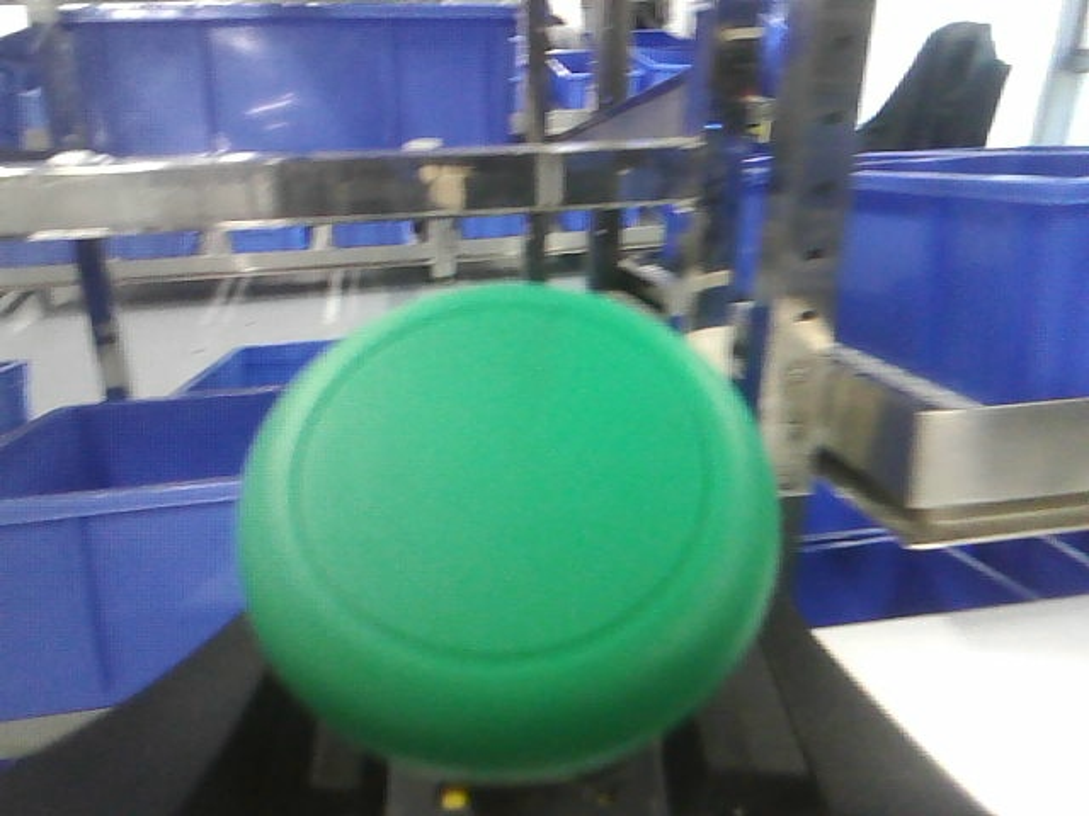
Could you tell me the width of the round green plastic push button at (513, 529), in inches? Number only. 1.8
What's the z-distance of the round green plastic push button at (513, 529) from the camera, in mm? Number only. 71
